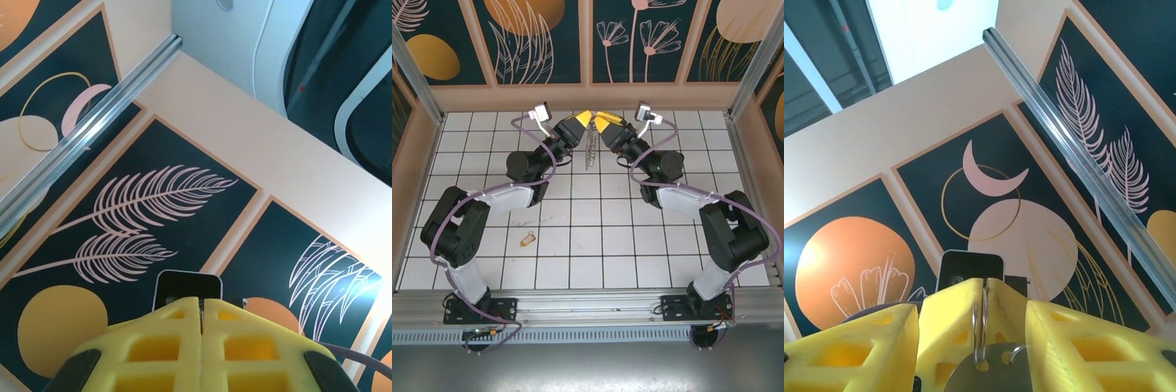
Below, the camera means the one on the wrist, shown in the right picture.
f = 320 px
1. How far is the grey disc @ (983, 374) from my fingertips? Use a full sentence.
The grey disc @ (983, 374) is located 22 millimetres from the end effector's fingertips.
